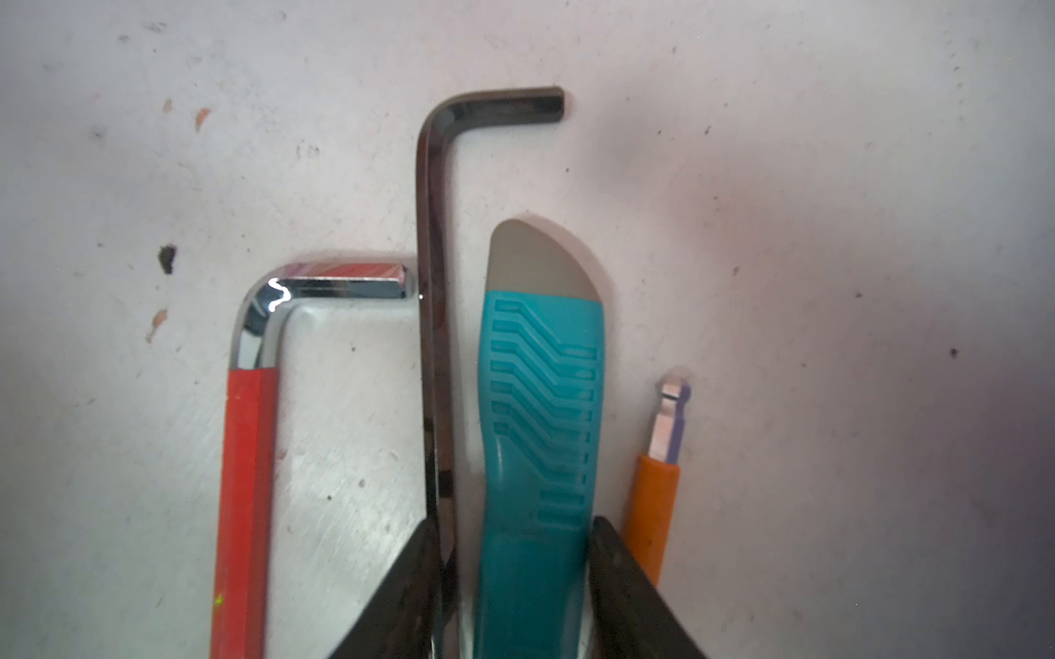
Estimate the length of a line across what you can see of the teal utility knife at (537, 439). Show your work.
True size: about 3.0 cm
Edges: (483, 439), (597, 441)
Apparent size = sqrt((597 - 483)^2 + (441 - 439)^2) = 114 px
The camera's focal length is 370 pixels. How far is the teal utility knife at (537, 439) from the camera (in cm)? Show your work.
Depth = focal length * true size / apparent size = 370 * 3.0 / 114 = 9.7 cm
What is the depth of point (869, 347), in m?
0.107
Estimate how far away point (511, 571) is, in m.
0.094
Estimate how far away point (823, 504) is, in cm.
10.5
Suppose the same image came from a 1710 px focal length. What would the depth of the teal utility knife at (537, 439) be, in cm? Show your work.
Depth = focal length * true size / apparent size = 1710 * 3.0 / 114 = 45.0 cm
